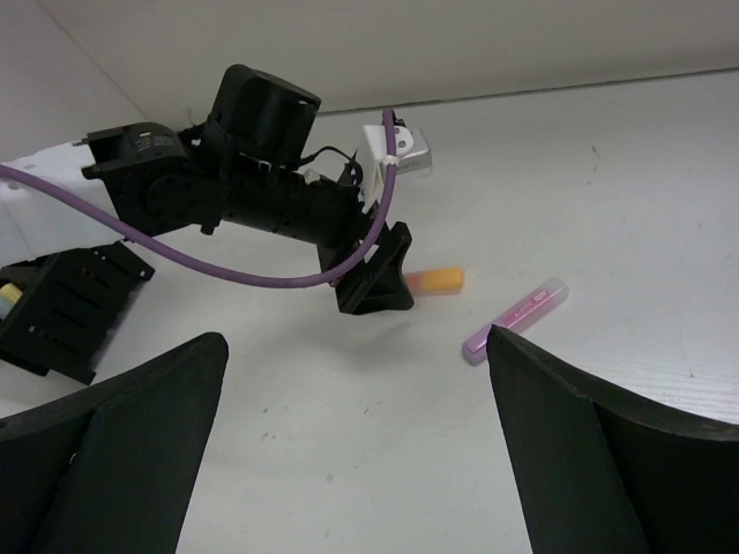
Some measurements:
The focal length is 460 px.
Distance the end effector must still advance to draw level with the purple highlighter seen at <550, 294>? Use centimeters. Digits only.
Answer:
18.8
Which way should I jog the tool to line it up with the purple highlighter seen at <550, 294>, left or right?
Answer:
right
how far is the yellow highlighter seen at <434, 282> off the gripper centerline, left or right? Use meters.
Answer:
0.073 right
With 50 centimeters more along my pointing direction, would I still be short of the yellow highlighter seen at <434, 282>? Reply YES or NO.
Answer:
NO.
